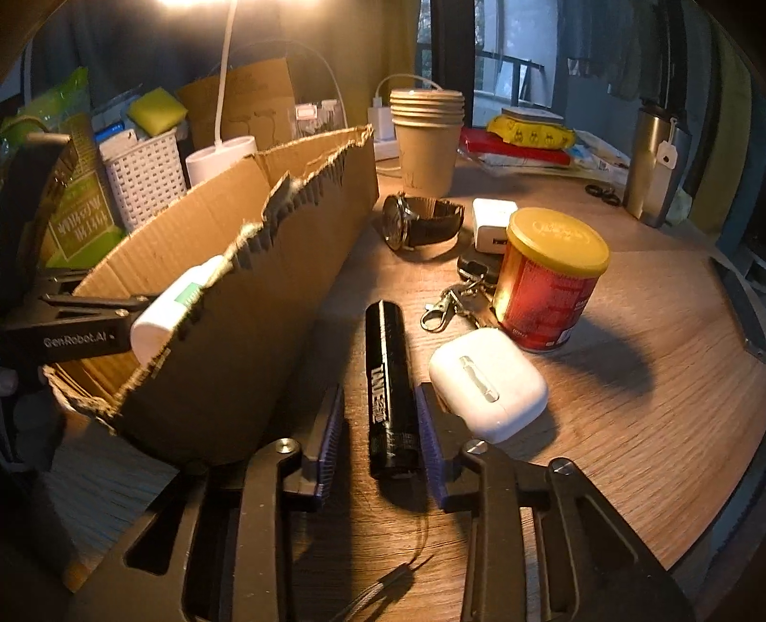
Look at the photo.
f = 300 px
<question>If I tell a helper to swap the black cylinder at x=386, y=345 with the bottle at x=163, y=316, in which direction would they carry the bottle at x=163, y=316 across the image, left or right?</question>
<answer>Right</answer>
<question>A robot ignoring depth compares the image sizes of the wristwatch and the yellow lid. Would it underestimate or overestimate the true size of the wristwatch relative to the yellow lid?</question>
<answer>Underestimate</answer>
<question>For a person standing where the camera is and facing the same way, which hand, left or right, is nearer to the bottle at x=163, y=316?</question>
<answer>Left</answer>
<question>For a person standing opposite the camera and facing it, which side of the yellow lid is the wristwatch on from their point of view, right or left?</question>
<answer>Right</answer>
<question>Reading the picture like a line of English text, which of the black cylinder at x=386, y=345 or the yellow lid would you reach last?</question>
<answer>The yellow lid</answer>
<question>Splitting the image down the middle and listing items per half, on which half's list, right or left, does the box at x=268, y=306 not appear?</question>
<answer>Right</answer>
